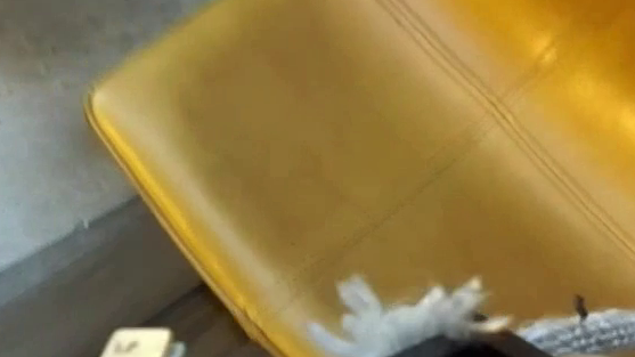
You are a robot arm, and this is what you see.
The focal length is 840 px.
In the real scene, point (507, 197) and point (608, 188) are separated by 73 mm, point to point.
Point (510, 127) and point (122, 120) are 290 mm apart.
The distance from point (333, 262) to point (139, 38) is 424 mm.
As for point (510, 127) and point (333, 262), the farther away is point (510, 127).
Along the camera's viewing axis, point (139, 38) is 858 mm out.
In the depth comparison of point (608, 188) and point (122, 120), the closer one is point (122, 120).
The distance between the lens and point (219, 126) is 538 mm.
